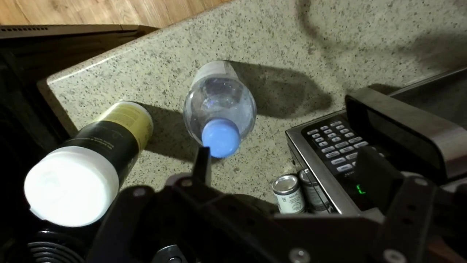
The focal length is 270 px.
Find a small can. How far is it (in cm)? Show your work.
Pixel: (289, 201)
Endpoints: (276, 199), (301, 191)
Size in the image = √((301 − 276)² + (199 − 191)²) = 26 px
True size ≈ 4.9 cm
Distance from the camera = focal length × true size / size in the image = 270 × 4.9 / 26 = 50.9 cm
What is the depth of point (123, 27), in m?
0.970
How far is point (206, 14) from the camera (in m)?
0.417
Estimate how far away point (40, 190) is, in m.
0.268
